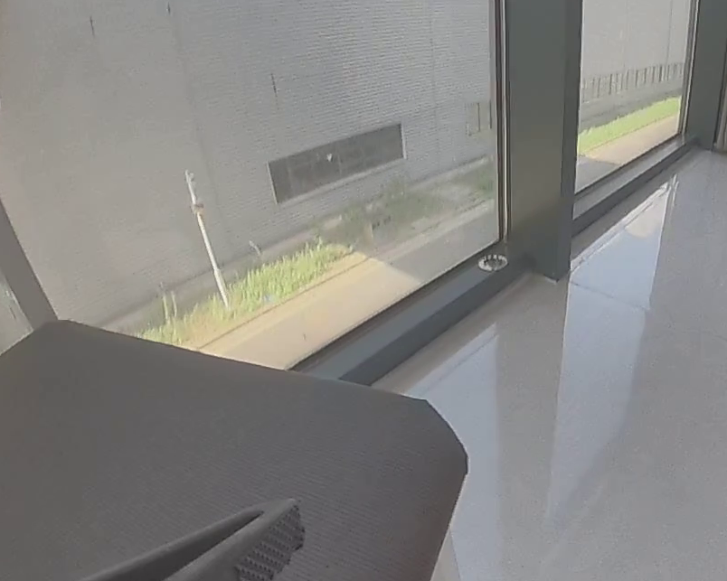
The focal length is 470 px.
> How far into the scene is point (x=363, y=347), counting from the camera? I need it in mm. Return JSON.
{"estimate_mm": 870}
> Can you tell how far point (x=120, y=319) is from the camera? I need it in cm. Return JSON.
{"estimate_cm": 64.0}
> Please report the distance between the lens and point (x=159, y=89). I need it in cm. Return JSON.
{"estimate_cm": 56.3}
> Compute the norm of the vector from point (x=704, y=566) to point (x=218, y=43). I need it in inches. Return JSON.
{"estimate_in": 37.0}
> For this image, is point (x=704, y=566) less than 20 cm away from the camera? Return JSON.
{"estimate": false}
